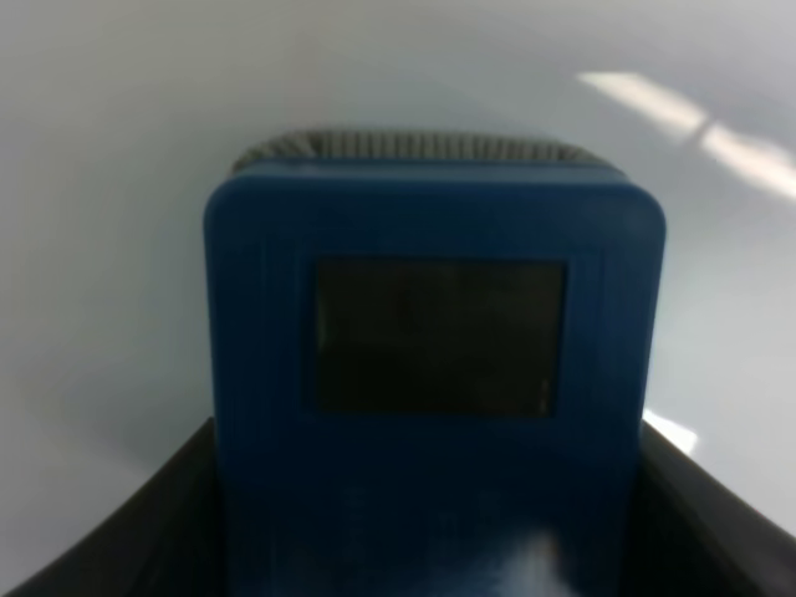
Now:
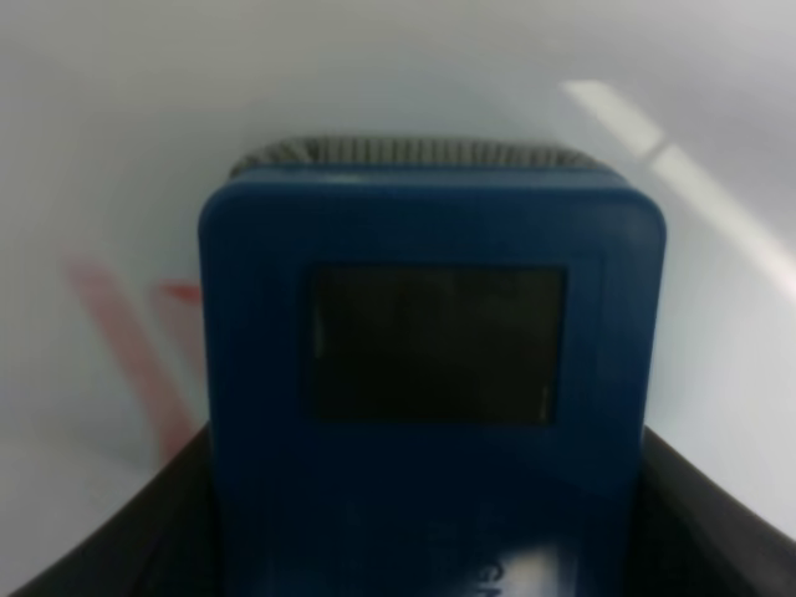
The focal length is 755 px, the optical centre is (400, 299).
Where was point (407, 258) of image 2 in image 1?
moved
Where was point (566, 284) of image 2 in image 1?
moved
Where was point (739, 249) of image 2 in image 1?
out of view
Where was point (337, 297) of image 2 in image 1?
moved
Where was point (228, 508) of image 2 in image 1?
moved
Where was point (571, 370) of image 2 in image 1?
moved
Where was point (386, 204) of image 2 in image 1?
moved
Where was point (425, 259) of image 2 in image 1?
moved
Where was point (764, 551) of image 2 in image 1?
on the gripper
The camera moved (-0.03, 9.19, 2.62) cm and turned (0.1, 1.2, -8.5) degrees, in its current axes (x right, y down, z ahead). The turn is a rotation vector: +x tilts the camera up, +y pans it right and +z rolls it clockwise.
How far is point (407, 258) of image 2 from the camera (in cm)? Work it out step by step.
Same point in image 1: it moved, so can't triangulate
Depth by eye ≈ 9.1 cm
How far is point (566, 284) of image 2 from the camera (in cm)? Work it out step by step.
Same point in image 1: it moved, so can't triangulate
Depth by eye ≈ 9.2 cm
